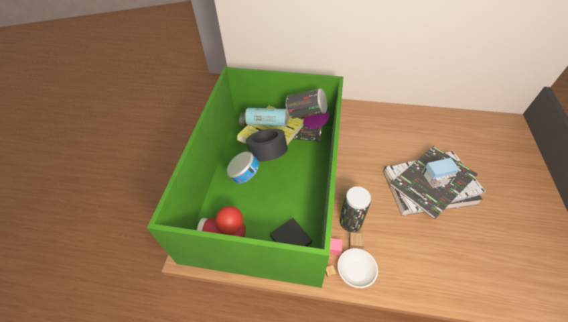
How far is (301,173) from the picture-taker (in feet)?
3.377

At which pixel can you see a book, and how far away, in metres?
(424,190), 0.917 metres

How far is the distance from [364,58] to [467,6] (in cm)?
33.1

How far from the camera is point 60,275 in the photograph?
1.481m

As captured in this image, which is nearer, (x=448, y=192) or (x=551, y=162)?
(x=448, y=192)

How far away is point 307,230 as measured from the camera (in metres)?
0.901

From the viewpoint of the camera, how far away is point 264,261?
719 mm

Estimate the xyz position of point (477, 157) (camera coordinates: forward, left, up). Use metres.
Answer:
(1.056, -0.660, 0.010)

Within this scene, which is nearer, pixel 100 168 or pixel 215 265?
pixel 215 265

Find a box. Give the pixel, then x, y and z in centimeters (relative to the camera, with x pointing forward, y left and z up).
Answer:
(442, 168), at (89.2, -45.7, -2.0)

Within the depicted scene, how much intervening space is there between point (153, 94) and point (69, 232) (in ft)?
3.644

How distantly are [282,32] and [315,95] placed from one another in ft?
1.077

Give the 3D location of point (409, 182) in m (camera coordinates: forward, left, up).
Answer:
(0.938, -0.381, -0.064)

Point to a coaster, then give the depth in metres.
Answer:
(316, 120), 1.025 metres

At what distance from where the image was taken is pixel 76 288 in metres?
1.442

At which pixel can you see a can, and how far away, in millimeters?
(266, 117), 951 millimeters

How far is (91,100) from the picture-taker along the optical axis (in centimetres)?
227.9

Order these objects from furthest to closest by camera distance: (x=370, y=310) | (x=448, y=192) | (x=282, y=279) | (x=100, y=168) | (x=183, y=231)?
(x=100, y=168), (x=370, y=310), (x=448, y=192), (x=282, y=279), (x=183, y=231)

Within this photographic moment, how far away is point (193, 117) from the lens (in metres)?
2.141

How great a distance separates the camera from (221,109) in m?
1.033

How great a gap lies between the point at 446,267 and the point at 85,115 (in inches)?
92.91
